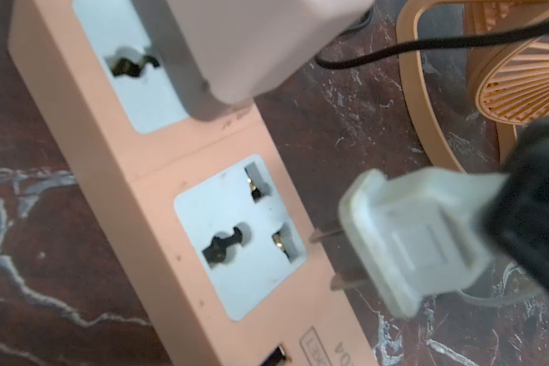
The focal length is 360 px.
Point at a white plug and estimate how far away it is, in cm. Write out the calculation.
Pixel: (409, 220)
Edge pixels: (411, 316), (424, 168)
Size in the image = sqrt((424 - 411)^2 + (316 - 168)^2) = 149 px
Real size ≈ 2.9 cm
Depth = focal length * real size / size in the image = 360 * 2.9 / 149 = 7.0 cm
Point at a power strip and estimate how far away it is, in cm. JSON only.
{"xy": [187, 186], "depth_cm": 9.2}
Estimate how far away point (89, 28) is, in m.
0.086
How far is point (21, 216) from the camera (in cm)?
9.8
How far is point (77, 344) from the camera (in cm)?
9.9
